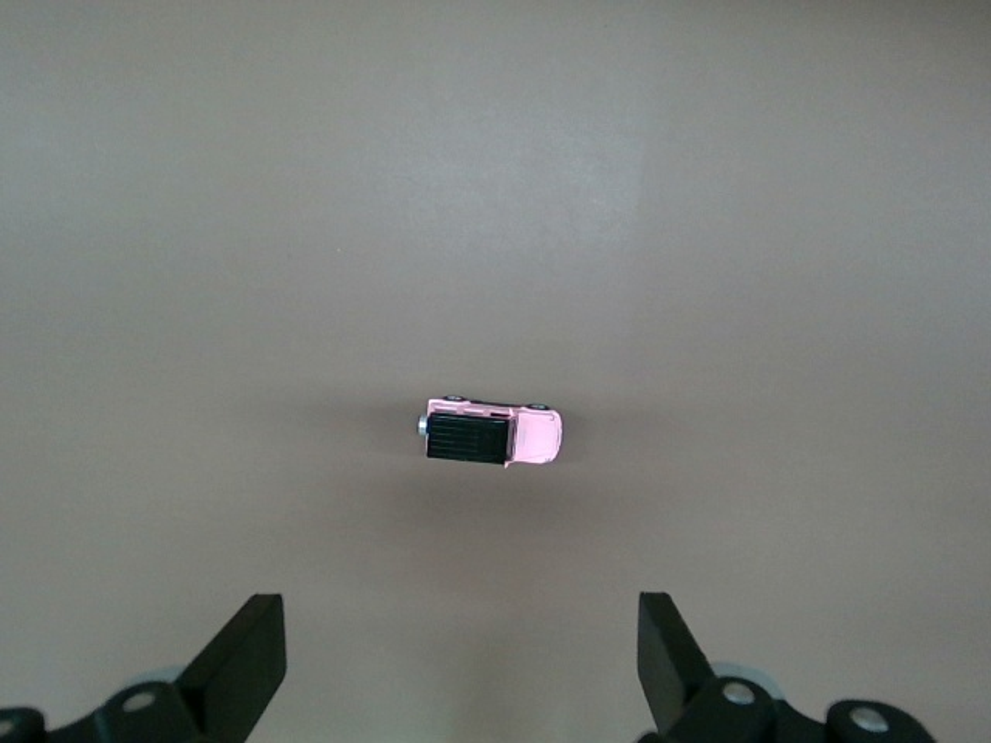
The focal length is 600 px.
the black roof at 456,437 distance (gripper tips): 0.365 metres
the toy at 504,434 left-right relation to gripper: right
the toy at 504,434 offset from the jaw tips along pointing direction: 0.363 metres
